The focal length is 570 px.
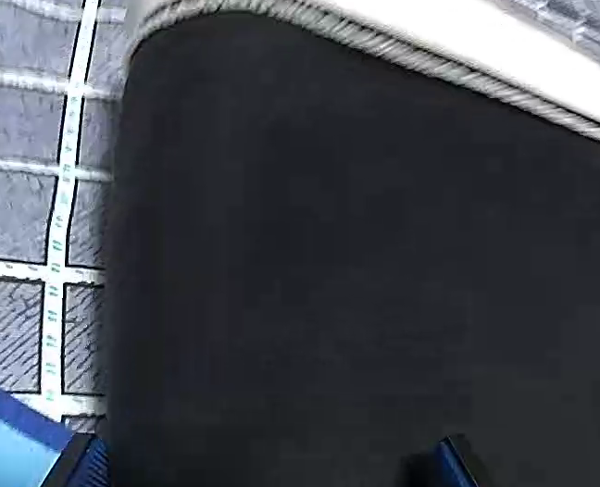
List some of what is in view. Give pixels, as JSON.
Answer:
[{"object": "white waistband", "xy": [427, 16]}]

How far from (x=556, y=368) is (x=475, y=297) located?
34mm

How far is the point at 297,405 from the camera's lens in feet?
0.380

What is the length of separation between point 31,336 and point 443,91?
142 mm

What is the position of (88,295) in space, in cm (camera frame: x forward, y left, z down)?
(15.5, 6.0, 1.4)

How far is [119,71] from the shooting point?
20.0cm

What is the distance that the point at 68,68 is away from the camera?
7.51 inches

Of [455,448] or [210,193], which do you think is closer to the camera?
[455,448]

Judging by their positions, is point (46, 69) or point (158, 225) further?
point (46, 69)

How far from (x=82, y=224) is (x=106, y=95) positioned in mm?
55

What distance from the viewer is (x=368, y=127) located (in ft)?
0.508

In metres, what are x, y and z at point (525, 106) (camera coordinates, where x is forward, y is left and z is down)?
(0.182, -0.077, -0.048)

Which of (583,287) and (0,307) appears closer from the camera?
(0,307)

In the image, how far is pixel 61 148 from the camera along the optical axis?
0.174 meters

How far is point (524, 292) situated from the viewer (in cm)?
15.5

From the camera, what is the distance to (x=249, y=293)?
0.405ft

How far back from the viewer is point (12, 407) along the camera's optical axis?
0.130 metres

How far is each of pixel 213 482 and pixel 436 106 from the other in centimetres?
12.4
